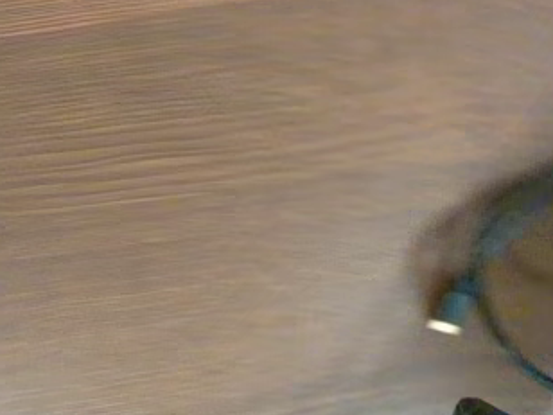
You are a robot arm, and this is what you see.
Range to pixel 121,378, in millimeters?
333
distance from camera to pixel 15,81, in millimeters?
319
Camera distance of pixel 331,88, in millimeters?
346
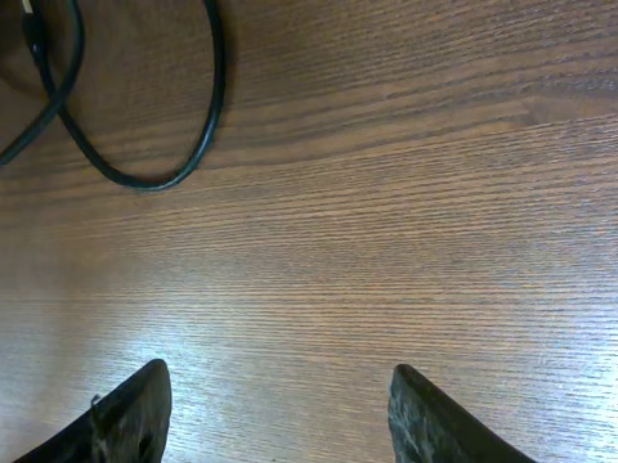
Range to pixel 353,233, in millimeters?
201
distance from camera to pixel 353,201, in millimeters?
197
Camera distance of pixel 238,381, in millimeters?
243
